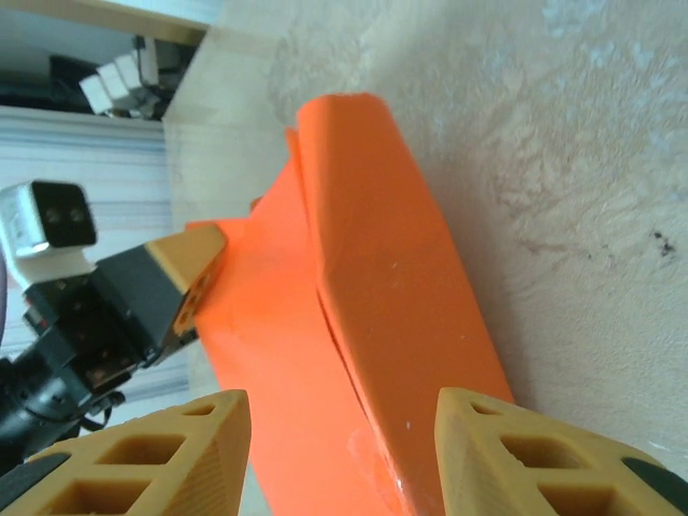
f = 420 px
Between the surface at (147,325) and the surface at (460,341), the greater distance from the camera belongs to the surface at (147,325).
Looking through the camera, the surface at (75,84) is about 313.2 centimeters away.
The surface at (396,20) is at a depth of 24.6 centimeters.
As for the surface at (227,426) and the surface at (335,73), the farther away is the surface at (335,73).
